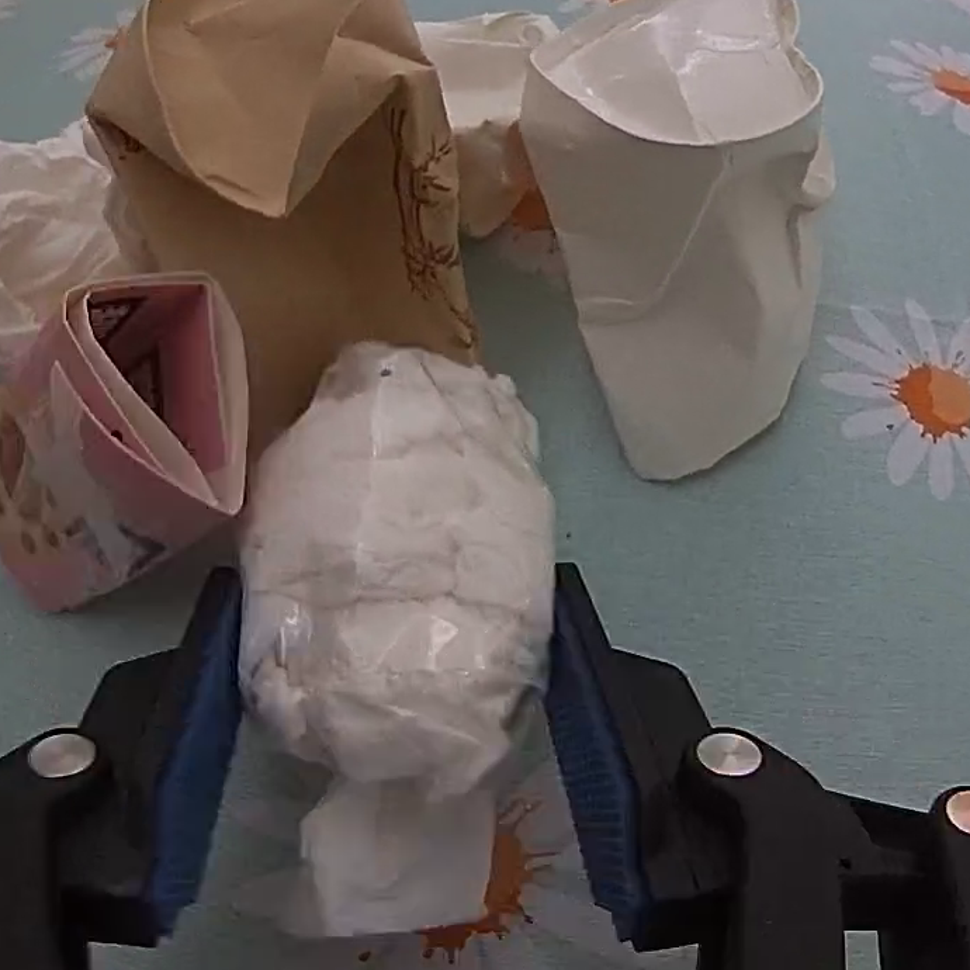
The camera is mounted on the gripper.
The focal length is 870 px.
the tissue wad width, estimated ... 4 cm
Distance (the tissue wad at (399, 567), the pink wrapper at (118, 439)) ... 4 cm
